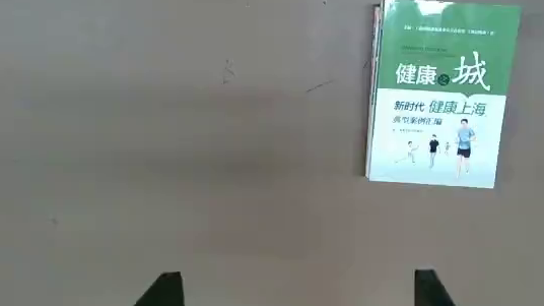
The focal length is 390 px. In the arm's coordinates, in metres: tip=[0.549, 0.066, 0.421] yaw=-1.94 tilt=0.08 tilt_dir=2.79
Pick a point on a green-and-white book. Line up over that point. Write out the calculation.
Green-and-white book: at (443, 94)
Going straight down, the gripper lands at: (318, 116)
Error right in the image: about 0.164 m
Error up in the image: about 0.036 m
Image right, in the arm's axes = (cos(yaw), sin(yaw)) = (cos(-1.94), sin(-1.94)) = (-0.361, -0.933)
Image up, in the arm's axes = (-sin(yaw), cos(yaw)) = (0.933, -0.361)
Move = error right * image right + error up * image up = 0.164 * (-0.361, -0.933) + 0.036 * (0.933, -0.361) = (-0.026, -0.166) m
New position = tip + move = (0.549, 0.066) + (-0.026, -0.166) = (0.523, -0.100) m
Distance to move = sqrt((-0.026)^2 + (-0.166)^2) = 0.168 m
Lined up before moving (within 0.02 m)? 0.168 >= 0.02, so no
